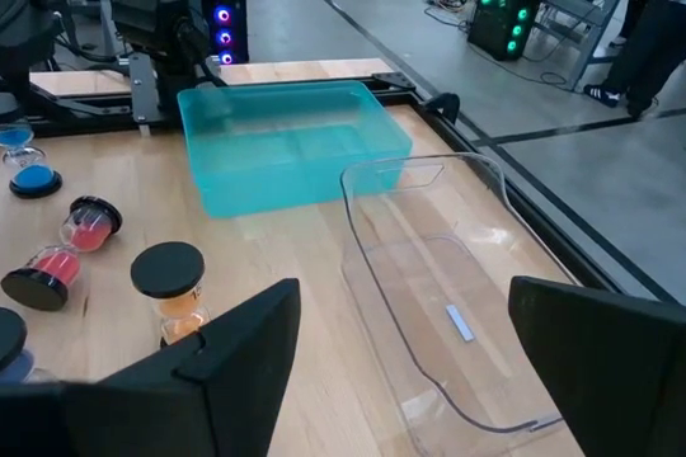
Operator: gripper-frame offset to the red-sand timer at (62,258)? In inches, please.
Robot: left by 11.0 inches, down by 3.8 inches, forward by 8.9 inches
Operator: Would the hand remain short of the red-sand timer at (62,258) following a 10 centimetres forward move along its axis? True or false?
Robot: true
